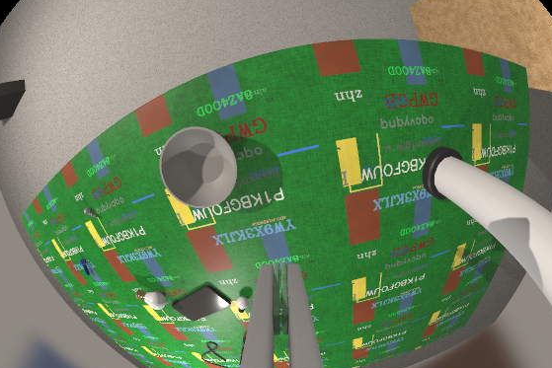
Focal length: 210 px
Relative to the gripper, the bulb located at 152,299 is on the left.
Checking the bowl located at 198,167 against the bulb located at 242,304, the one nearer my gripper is the bowl.
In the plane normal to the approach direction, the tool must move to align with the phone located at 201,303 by 17.3 cm to the left and 30.5 cm down.
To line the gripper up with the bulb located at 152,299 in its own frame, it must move 28.4 cm down.
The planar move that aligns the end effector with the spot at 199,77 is 10.6 cm to the left and 12.5 cm up.
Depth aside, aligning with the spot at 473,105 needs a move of 33.9 cm to the right and 13.5 cm up.
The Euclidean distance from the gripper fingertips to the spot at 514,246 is 23.7 cm.
